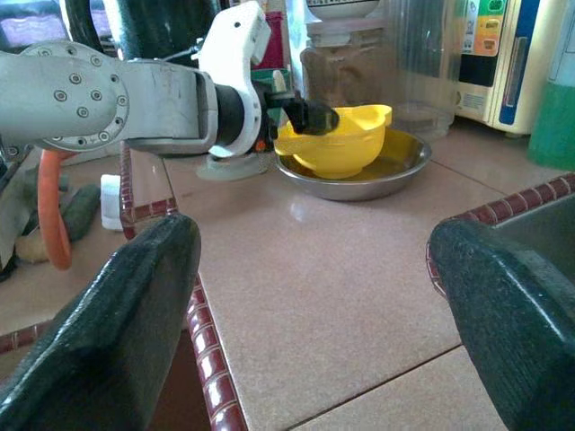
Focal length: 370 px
Q: How far back from the spot at (384, 411) is the spot at (481, 48) along the optical axis? Tell me briefly.
A: That's about 0.226 metres.
Q: With the spot at (207, 283) as zero, what's the depth of the spot at (323, 35)? Tell me briefly.
A: Roughly 0.188 metres farther from the camera.
Q: In this picture, how far from the camera is the spot at (281, 358)? Tell me briefly.
A: The depth is 0.209 metres.
Q: quick q: the spot at (284, 230) under 0.5 metres from the cam? Return a boolean.
A: true
Q: distance from camera to the spot at (140, 63)? Tell me briefly.
A: 0.219 metres from the camera.
Q: Distance of the spot at (207, 283) relative to the spot at (481, 48)? Tell me briefly.
A: About 0.388 metres apart.
